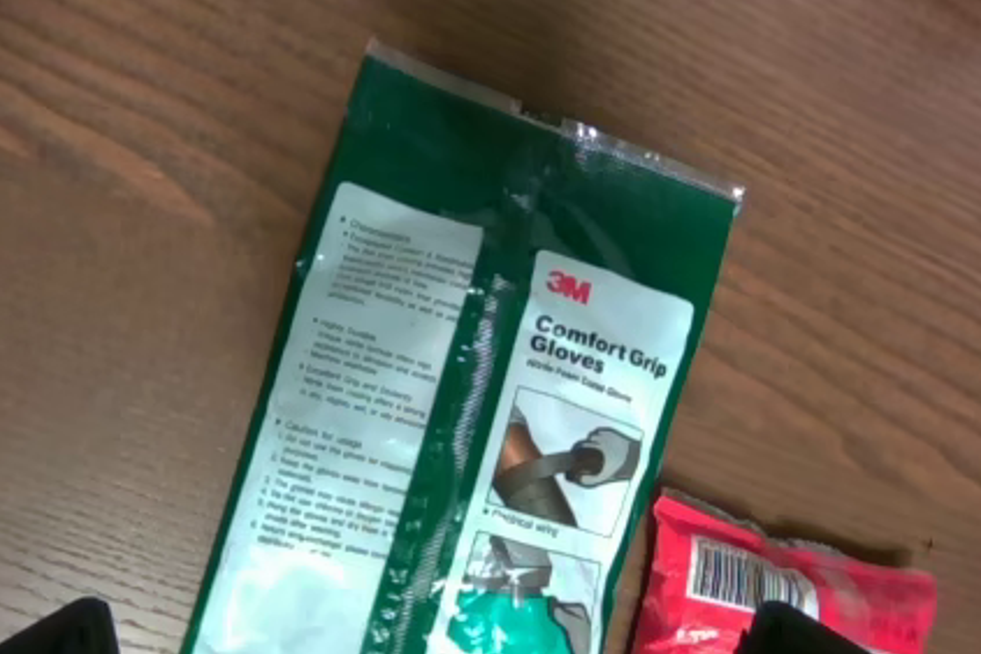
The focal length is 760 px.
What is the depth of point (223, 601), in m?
0.229
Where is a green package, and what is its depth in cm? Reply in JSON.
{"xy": [506, 267], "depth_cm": 24.7}
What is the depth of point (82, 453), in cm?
23.4
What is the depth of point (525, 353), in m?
0.245
